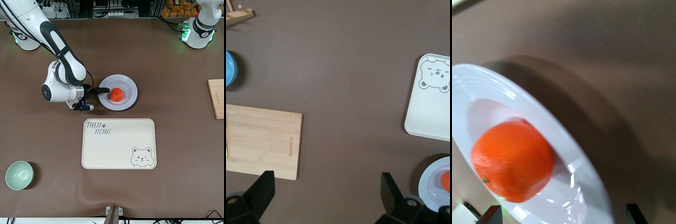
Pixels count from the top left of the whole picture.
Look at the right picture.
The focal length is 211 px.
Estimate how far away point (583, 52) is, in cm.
12.9
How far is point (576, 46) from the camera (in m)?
0.130
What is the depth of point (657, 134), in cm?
12.9
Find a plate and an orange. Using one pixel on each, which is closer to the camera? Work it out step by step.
Plate: at (458, 87), depth: about 18.3 cm
Orange: at (512, 160), depth: about 15.8 cm
Depths: 15.8 < 18.3
Closer to the camera: orange
